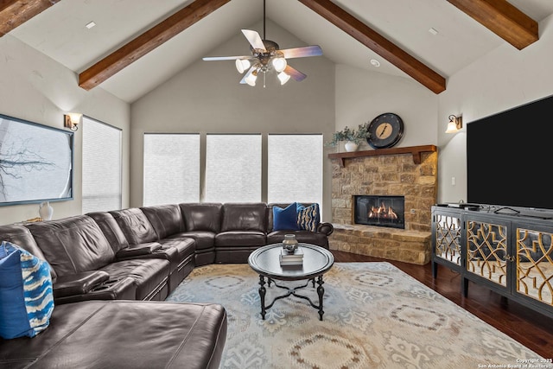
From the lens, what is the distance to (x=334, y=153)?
5.16 metres

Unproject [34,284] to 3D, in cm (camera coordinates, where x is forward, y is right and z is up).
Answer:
(130, -120, -50)

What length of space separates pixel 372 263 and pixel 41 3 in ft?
16.0

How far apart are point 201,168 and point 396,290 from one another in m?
3.96

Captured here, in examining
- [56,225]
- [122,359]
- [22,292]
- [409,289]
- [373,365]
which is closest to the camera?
[122,359]

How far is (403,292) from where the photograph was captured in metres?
2.89

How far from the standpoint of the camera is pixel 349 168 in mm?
5043

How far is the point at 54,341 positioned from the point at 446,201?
4613 mm

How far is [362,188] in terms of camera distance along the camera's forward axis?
4.88 meters

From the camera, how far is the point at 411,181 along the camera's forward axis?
4383 millimetres

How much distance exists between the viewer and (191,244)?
3.54 m

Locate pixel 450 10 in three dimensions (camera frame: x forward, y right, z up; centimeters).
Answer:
(290, 192, 192)

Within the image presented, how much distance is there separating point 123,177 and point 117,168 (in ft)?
0.69

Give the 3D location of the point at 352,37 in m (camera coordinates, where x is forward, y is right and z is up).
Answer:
(4.18, 1.20, 2.34)

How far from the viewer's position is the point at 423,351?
1.87m

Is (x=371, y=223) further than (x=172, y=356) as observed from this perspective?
Yes

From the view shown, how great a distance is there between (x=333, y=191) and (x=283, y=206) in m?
1.20

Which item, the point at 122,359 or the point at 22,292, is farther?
the point at 22,292

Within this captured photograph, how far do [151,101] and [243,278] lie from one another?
3981 millimetres

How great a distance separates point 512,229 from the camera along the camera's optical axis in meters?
2.30

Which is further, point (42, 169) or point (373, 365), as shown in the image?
point (42, 169)

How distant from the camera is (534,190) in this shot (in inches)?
93.2

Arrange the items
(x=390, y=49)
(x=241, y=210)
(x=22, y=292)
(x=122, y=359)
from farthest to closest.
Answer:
(x=241, y=210), (x=390, y=49), (x=22, y=292), (x=122, y=359)
